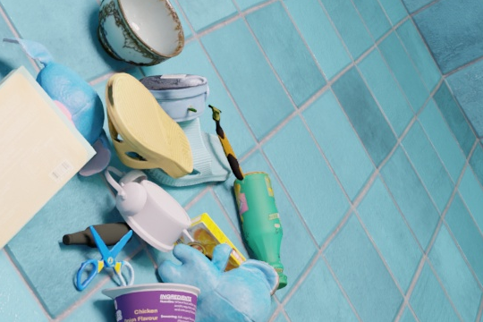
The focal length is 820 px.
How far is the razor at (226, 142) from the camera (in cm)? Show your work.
Edge pixels: (212, 105), (239, 180)
Actual size across the line of sight: about 13.8 cm
Apparent size = sqrt((239 - 212)^2 + (180 - 105)^2) = 80 px
Distance = focal length * actual size / apparent size = 820 * 13.8 / 80 = 141.4 cm
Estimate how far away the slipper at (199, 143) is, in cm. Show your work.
Edge pixels: (146, 172), (230, 172)
Actual size across the line of sight: about 14.2 cm
Apparent size = 230 - 146 = 84 px
Distance = focal length * actual size / apparent size = 820 * 14.2 / 84 = 138.6 cm
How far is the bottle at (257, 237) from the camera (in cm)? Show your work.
Edge pixels: (252, 172), (279, 288)
Actual size across the line of sight: about 21.1 cm
Apparent size = sqrt((279 - 252)^2 + (288 - 172)^2) = 119 px
Distance = focal length * actual size / apparent size = 820 * 21.1 / 119 = 145.4 cm
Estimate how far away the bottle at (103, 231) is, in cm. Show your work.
Edge pixels: (64, 235), (130, 230)
Actual size across the line of sight: about 9.1 cm
Apparent size = sqrt((130 - 64)^2 + (235 - 230)^2) = 66 px
Distance = focal length * actual size / apparent size = 820 * 9.1 / 66 = 113.1 cm
